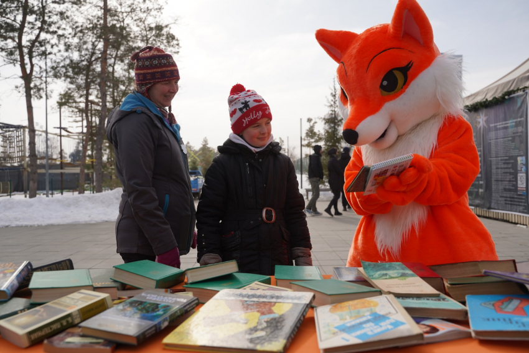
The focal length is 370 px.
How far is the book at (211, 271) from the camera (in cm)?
141.2
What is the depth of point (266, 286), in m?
1.282
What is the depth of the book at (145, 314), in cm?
101.8
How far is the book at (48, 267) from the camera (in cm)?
156.0
